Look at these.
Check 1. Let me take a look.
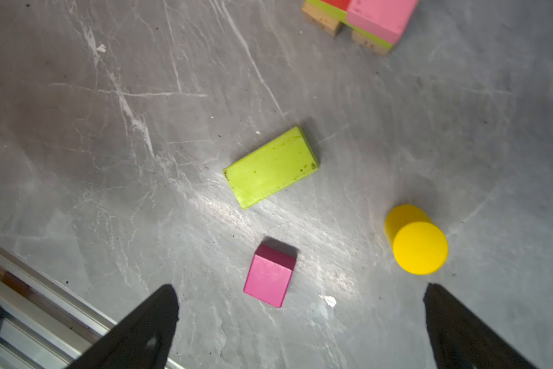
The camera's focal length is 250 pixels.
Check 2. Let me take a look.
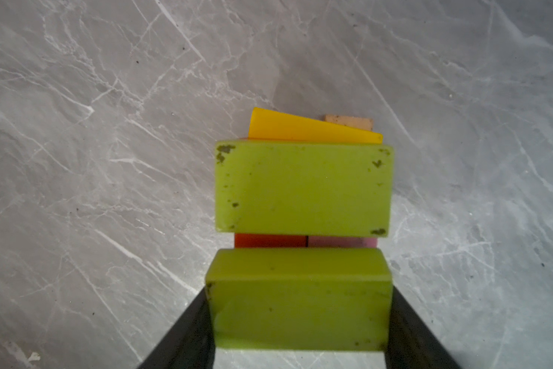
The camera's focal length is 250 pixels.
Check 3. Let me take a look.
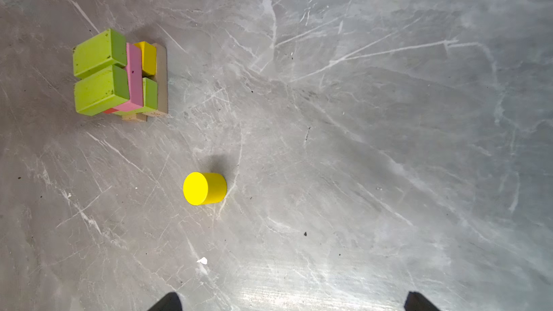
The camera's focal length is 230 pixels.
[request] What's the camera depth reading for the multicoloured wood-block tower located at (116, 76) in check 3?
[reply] around 22.2 cm
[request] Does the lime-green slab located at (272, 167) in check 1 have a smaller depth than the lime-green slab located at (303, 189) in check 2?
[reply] nope
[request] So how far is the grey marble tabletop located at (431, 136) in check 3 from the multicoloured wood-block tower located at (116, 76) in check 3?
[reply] around 29.3 cm
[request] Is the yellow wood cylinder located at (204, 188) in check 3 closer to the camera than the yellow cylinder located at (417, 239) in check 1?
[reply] nope
